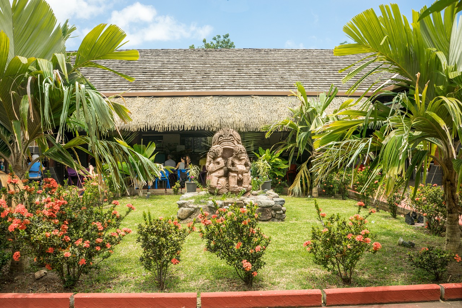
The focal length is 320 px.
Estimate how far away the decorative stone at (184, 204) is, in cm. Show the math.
Opposite edges: (177, 204), (193, 201)
True size ≈ 35.6 cm
Apparent size = √((193 - 177)² + (204 - 201)²) = 16 px
Depth = focal length · true size / apparent size = 320 · 35.6 / 16 = 712.0 cm
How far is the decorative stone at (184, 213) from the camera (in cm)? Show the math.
Opposite edges: (177, 212), (193, 212)
True size ≈ 34.0 cm
Apparent size = 193 - 177 = 16 px
Depth = focal length · true size / apparent size = 320 · 34.0 / 16 = 680.0 cm
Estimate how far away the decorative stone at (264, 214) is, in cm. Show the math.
Opposite edges: (256, 211), (273, 211)
True size ≈ 35.2 cm
Apparent size = 273 - 256 = 17 px
Depth = focal length · true size / apparent size = 320 · 35.2 / 17 = 662.6 cm
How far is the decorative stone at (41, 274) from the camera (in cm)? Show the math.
Opposite edges: (34, 277), (47, 271)
True size ≈ 16.4 cm
Apparent size = √((47 - 34)² + (277 - 271)²) = 14 px
Depth = focal length · true size / apparent size = 320 · 16.4 / 14 = 374.9 cm
